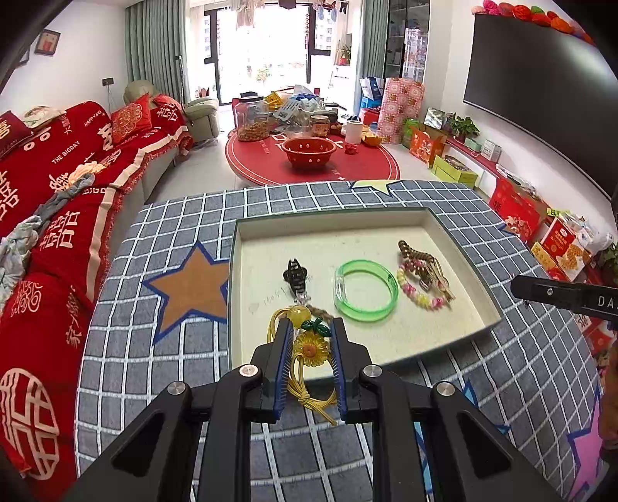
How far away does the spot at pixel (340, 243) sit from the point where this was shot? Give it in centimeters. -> 31.9
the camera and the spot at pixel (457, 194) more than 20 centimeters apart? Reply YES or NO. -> YES
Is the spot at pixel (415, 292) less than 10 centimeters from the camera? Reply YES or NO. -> NO
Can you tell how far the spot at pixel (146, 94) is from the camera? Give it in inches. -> 49.0
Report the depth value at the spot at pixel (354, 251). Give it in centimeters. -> 31.0
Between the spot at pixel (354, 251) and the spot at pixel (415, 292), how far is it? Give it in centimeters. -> 9.9
